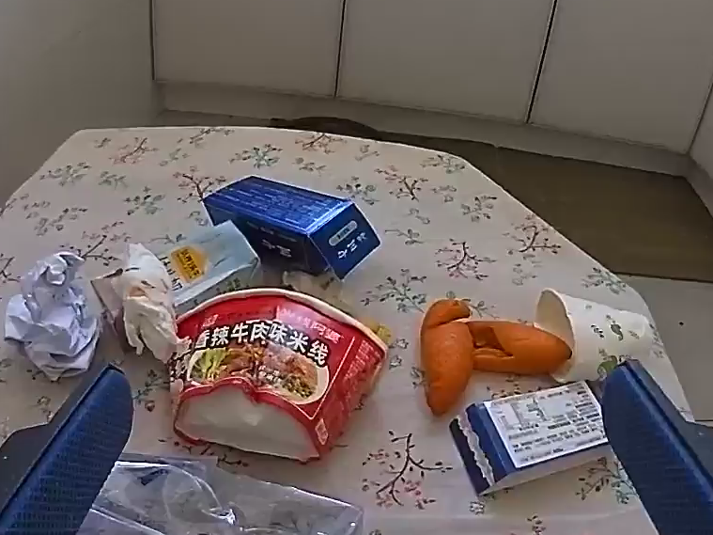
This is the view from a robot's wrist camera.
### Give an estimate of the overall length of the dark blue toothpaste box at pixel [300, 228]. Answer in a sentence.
The longest measurement of the dark blue toothpaste box at pixel [300, 228] is around 0.140m.

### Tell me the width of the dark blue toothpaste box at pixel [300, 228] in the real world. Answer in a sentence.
From the image, the width of the dark blue toothpaste box at pixel [300, 228] is estimated at 0.062m.

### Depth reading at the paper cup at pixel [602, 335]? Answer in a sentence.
Measured from the camera, the paper cup at pixel [602, 335] is 0.384m away.

